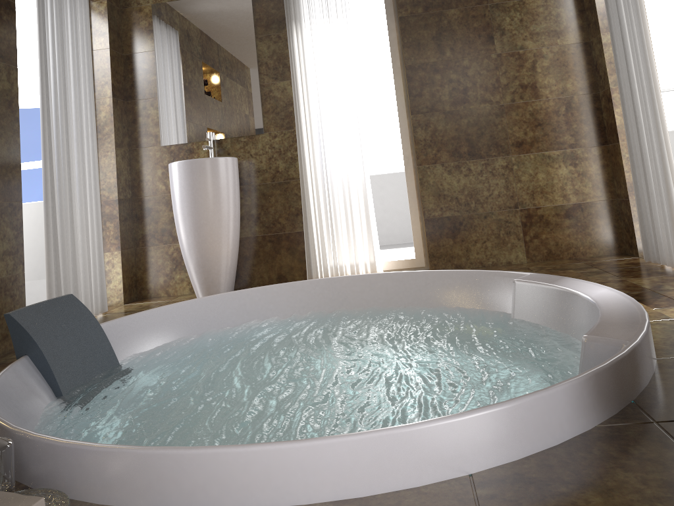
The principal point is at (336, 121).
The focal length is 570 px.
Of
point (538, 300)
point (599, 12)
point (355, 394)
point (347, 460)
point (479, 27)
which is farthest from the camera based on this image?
point (479, 27)

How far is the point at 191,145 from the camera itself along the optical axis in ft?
13.5

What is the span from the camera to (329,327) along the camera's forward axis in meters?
2.14

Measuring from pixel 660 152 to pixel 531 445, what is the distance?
2.44 meters

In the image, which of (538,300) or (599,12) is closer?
(538,300)

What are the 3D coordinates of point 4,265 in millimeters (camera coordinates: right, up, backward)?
(-1611, -697, -2760)

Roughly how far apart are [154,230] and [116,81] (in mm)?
1106

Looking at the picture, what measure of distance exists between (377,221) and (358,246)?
2.58m

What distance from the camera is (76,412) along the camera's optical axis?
1479 mm

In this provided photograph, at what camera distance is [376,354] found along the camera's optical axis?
173 cm

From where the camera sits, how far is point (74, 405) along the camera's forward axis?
4.99ft

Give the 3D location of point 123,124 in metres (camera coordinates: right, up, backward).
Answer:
(-1.55, -0.02, -4.14)

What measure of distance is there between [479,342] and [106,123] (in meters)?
3.13

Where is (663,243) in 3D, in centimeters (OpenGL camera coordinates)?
(172, -64, -300)

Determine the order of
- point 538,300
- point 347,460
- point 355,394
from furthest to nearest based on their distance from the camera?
point 538,300 → point 355,394 → point 347,460

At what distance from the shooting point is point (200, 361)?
1.85 meters

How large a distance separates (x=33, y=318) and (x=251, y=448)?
1.19 metres

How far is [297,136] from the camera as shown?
13.1 feet

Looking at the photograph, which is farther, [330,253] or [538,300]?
[330,253]

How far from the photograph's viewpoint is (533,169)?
12.6 ft

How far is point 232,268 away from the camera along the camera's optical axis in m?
3.74

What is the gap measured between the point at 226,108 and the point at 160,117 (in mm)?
503

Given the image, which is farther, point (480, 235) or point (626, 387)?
point (480, 235)
